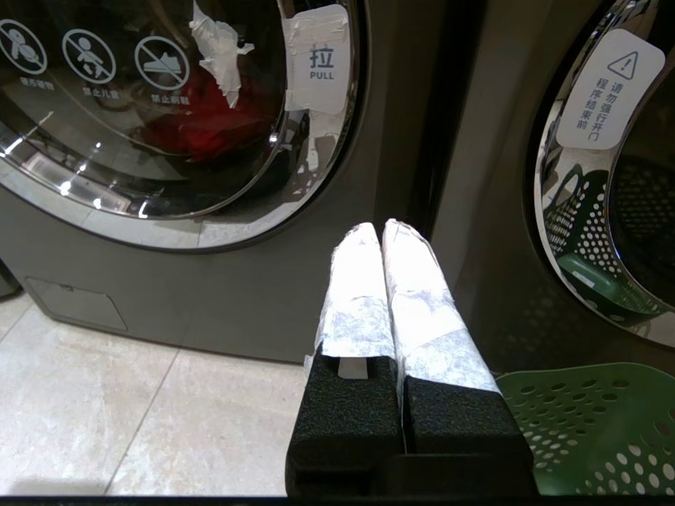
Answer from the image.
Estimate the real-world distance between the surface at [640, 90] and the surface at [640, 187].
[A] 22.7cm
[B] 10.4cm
B
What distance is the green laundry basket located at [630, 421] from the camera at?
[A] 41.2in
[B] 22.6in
B
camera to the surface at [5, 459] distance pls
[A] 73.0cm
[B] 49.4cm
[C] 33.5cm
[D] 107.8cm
A
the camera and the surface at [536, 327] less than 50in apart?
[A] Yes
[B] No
A
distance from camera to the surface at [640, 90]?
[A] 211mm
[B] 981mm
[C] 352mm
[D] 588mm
C
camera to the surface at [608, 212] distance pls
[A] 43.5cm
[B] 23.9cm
A
